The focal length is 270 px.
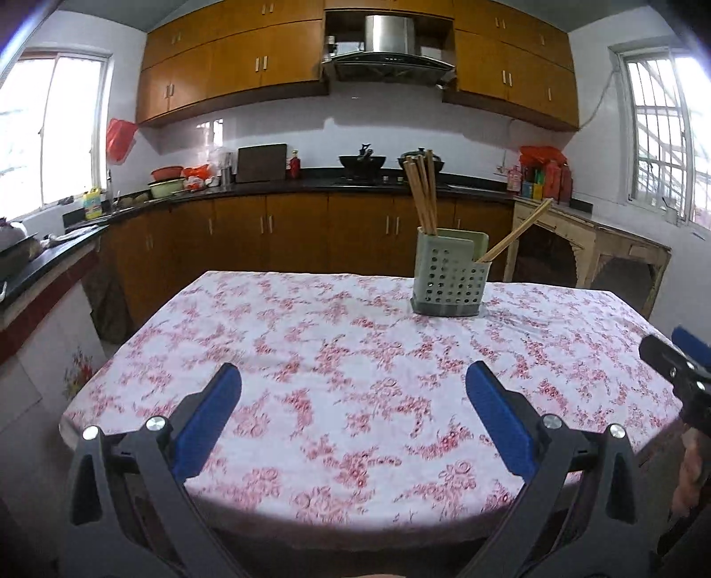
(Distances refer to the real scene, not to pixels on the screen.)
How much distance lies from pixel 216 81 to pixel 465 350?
85.41 inches

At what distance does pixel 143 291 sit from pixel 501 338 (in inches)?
71.62

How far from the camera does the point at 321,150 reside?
74.62 inches

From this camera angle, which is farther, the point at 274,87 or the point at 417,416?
the point at 274,87

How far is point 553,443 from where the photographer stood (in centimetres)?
5.6

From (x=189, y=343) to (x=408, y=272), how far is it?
1481 mm

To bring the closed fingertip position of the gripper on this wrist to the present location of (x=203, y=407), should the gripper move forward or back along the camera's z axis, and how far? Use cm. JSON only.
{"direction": "back", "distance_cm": 5.1}

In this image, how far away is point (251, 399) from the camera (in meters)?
0.28

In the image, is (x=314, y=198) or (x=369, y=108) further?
(x=369, y=108)

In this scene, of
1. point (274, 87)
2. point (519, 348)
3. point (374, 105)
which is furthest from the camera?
point (374, 105)

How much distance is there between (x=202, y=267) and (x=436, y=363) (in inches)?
71.80

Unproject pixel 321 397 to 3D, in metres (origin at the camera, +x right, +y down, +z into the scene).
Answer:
(-0.038, 0.123, 0.295)

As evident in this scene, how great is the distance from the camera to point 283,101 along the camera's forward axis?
1.73 meters

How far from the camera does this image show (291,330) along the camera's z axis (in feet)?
1.37

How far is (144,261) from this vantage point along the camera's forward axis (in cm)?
131.7

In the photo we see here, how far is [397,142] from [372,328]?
187.5 cm

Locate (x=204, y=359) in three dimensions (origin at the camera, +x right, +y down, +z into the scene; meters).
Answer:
(-0.213, 0.097, 0.336)

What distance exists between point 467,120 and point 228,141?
1.96 metres

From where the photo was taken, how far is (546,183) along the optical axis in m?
1.60

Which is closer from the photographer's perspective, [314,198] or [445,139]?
[314,198]

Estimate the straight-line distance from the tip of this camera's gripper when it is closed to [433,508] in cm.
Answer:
17.1

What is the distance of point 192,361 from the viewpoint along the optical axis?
33.0cm

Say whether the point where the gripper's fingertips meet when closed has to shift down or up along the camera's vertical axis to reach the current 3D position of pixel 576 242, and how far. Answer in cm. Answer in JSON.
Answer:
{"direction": "up", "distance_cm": 24.1}

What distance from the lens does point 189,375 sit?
0.30m

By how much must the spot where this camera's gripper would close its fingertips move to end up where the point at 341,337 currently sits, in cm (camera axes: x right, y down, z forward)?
(-1.9, 3.6, 27.8)

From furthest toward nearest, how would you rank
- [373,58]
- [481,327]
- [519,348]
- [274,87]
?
1. [274,87]
2. [373,58]
3. [481,327]
4. [519,348]

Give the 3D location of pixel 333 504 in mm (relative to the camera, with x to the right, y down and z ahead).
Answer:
(-18, 181, 178)
